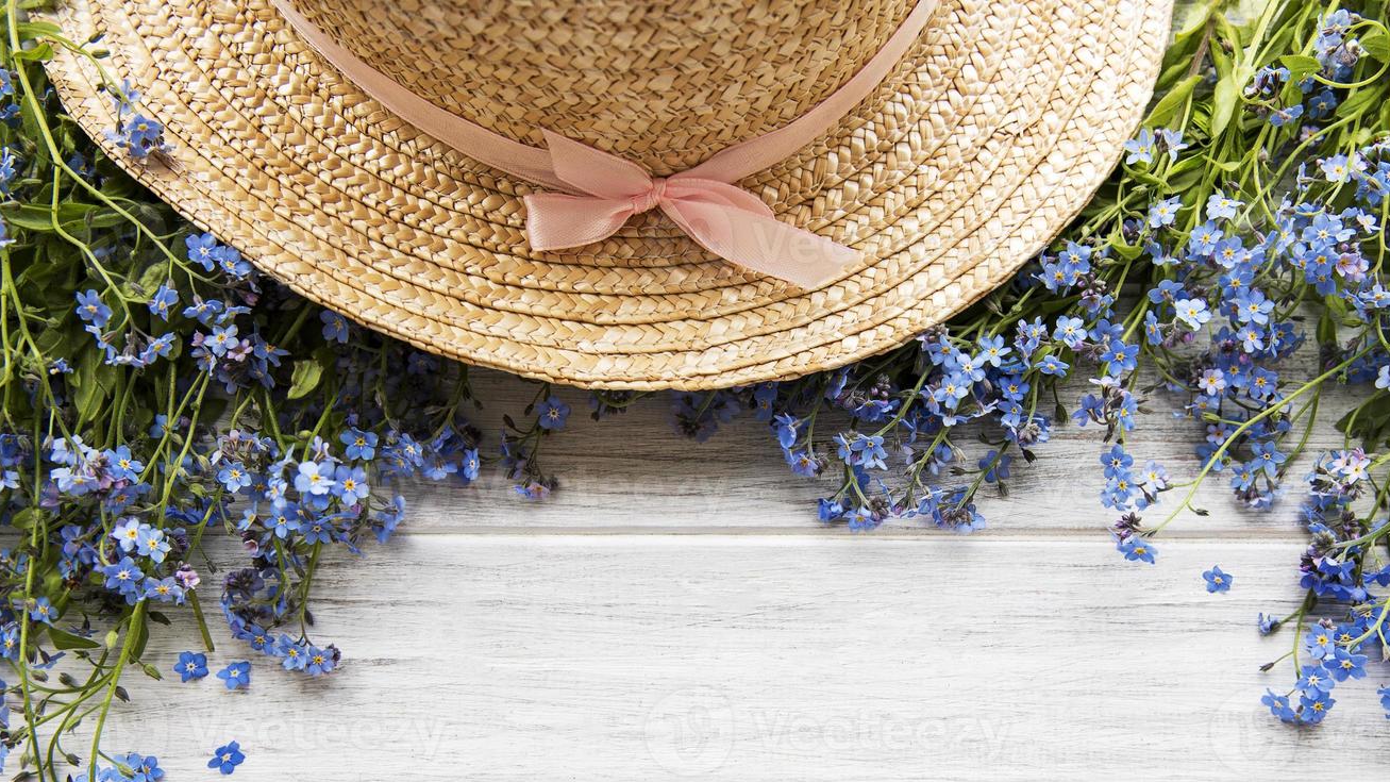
proximity winner point (x=725, y=523) vs the ribbon tail at pixel (x=763, y=242)	ribbon tail at pixel (x=763, y=242)
viewer distance to the pink bow at pixel (x=682, y=205) (cm)	41.7
point (x=997, y=661) depth from viewpoint (cm)	49.4
point (x=338, y=211) range from camera (cm)	42.5
